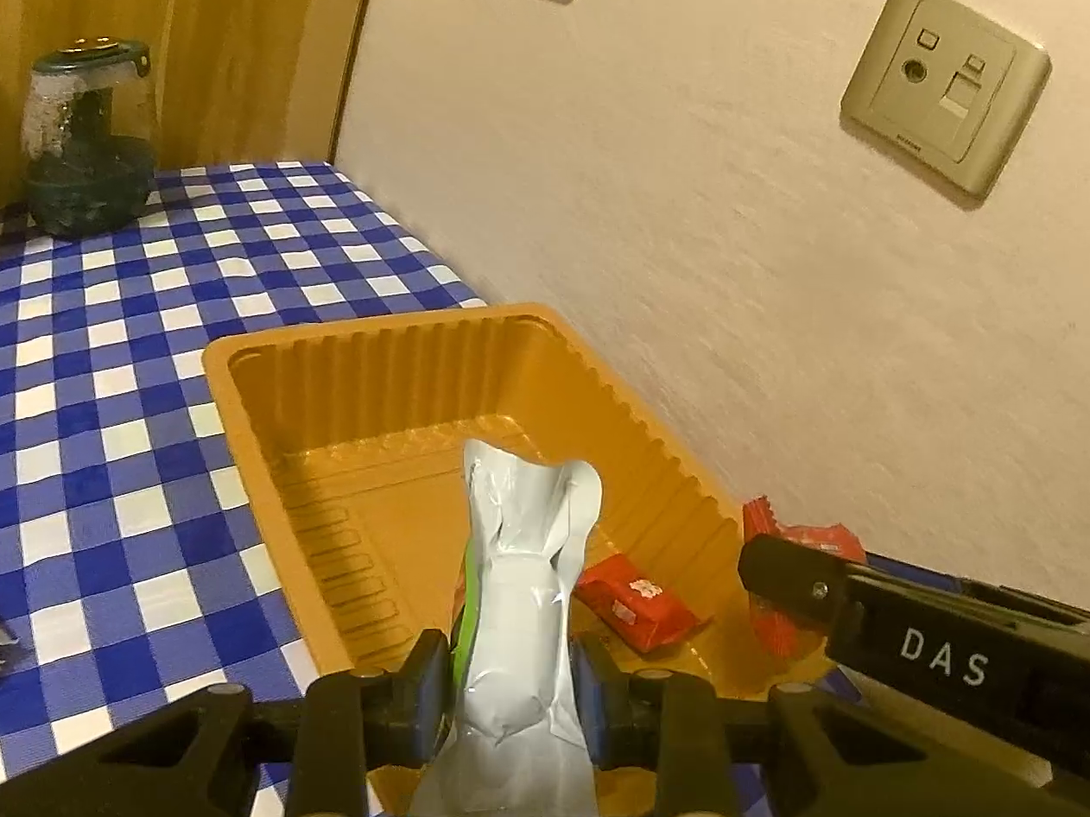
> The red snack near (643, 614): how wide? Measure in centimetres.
3.0cm
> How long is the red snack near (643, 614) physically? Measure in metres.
Somewhere around 0.055m.
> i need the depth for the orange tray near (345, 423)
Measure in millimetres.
It's 352mm away.
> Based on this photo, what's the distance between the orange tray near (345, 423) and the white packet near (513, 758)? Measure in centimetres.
The distance is about 25.9cm.
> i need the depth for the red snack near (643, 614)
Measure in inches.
It's roughly 11.6in from the lens.
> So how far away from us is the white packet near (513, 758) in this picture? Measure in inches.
I'd estimate 5.1in.
